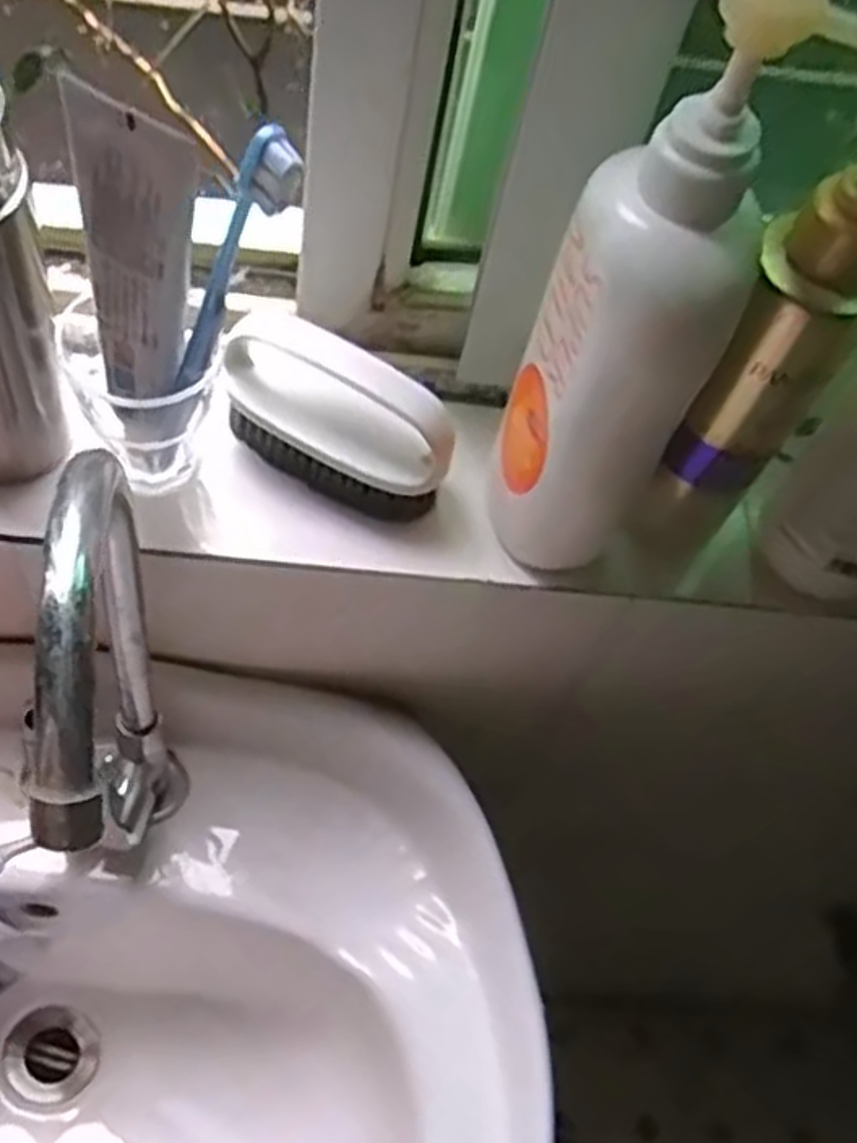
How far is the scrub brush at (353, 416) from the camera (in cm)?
49.9
